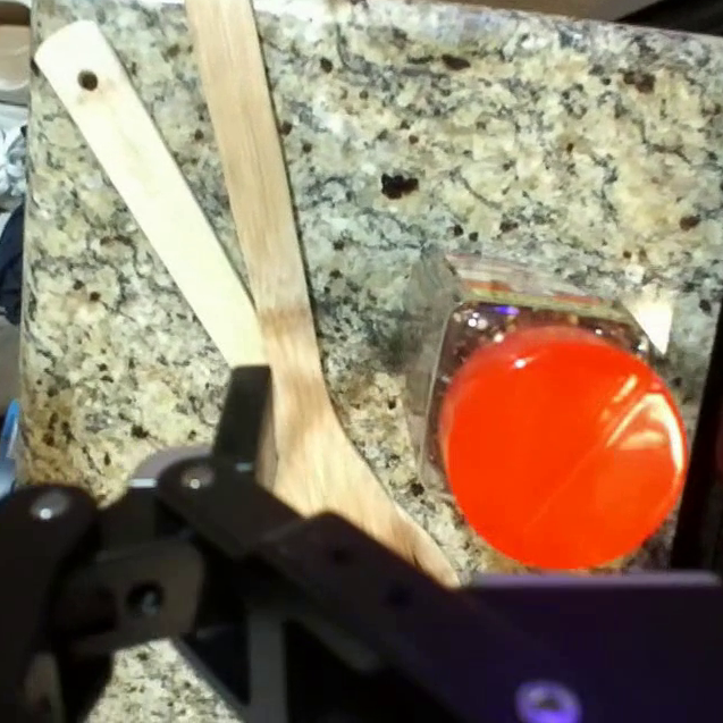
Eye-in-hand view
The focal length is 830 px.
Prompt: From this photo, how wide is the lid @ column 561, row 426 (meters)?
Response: ~0.053 m.

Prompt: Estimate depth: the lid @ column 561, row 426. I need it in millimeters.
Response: ~186 mm.

